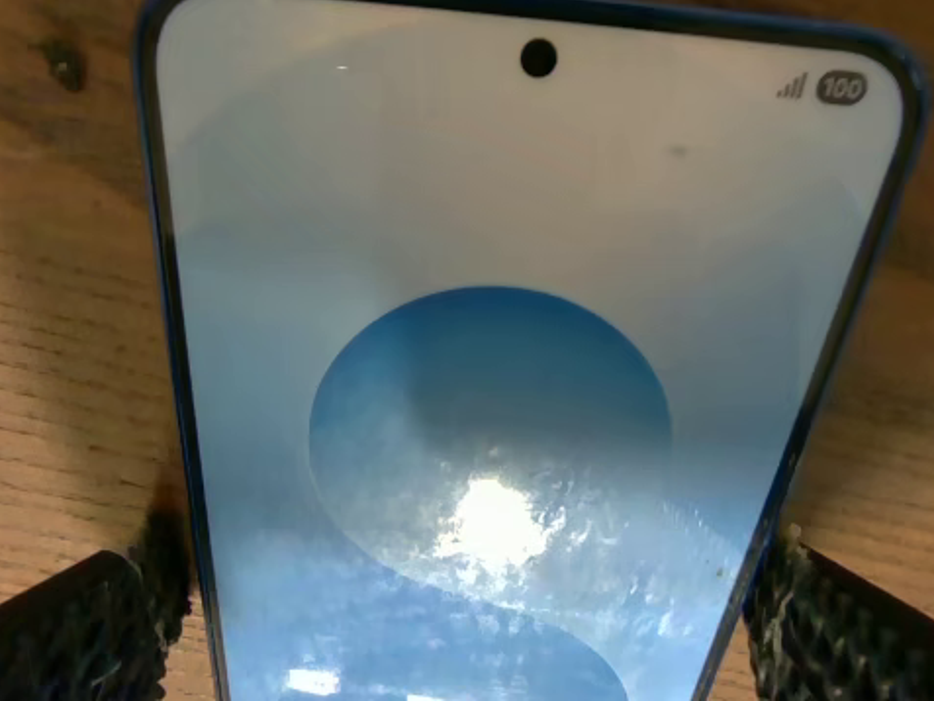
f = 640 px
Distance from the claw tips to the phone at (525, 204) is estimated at 2.2 in.
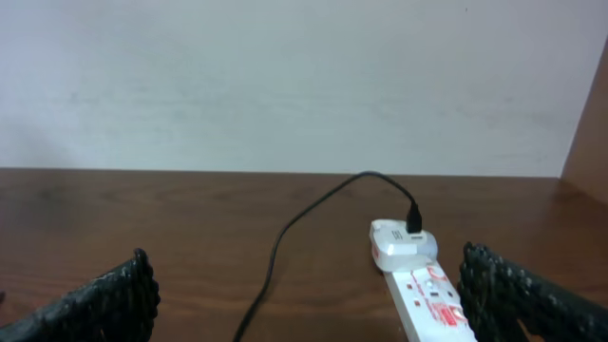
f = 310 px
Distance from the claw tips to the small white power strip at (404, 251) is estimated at 10.5 in.
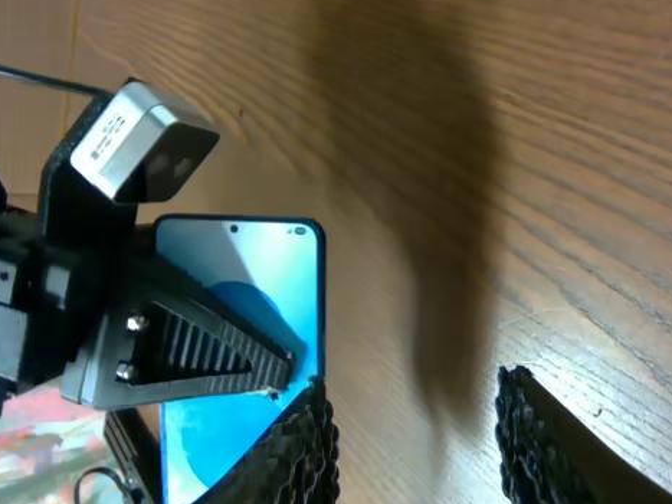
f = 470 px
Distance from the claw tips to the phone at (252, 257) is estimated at 4.6 in.
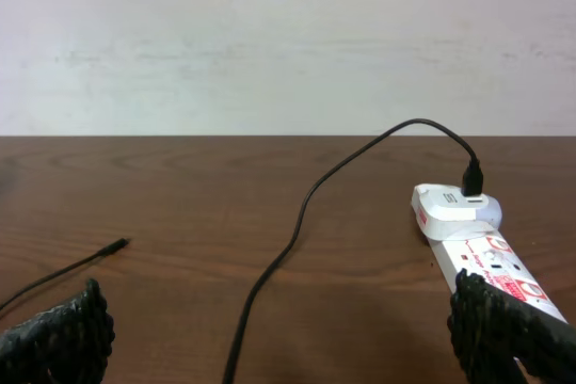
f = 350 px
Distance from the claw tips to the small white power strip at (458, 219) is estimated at 10.8 in.
